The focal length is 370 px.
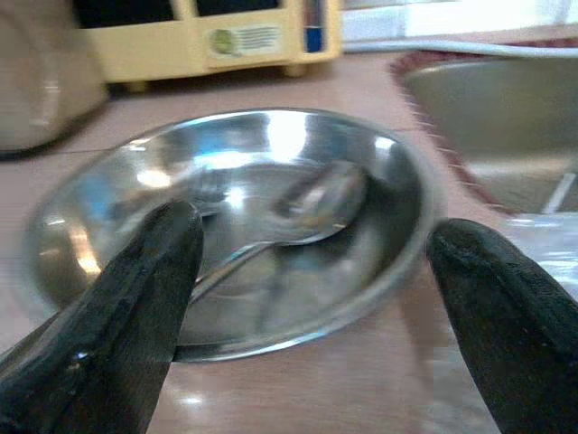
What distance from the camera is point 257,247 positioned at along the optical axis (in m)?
0.160

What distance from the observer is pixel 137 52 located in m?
0.301

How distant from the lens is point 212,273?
0.487 feet

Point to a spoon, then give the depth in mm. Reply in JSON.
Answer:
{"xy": [307, 204], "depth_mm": 166}

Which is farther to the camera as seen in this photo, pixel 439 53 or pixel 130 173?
pixel 439 53

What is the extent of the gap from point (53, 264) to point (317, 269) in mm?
100

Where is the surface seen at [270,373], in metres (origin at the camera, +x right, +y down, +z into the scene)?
(-0.007, 0.051, 0.117)

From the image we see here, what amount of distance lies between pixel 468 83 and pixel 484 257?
379mm

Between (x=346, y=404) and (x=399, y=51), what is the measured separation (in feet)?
1.254

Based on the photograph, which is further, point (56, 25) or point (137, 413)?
point (56, 25)

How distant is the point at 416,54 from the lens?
0.384 metres

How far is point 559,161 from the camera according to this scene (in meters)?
0.436

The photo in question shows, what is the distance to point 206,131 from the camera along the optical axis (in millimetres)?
201

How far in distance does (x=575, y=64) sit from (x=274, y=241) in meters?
0.405

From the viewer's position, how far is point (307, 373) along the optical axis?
0.116 m

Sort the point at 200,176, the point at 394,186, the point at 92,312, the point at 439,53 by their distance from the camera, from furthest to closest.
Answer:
1. the point at 439,53
2. the point at 200,176
3. the point at 394,186
4. the point at 92,312

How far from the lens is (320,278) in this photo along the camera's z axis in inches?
5.75

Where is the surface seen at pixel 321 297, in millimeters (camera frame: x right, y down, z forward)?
(11, 31, 137)
